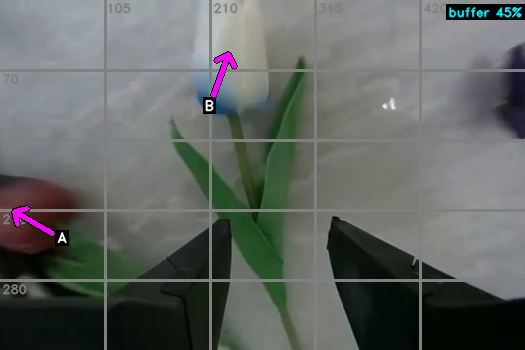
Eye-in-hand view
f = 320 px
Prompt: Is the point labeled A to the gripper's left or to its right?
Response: left

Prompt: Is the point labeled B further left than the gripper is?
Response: yep

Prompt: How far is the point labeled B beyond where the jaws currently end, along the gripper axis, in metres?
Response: 0.024 m

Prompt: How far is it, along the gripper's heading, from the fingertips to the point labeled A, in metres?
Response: 0.032 m

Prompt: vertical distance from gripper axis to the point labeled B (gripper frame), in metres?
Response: up by 0.059 m

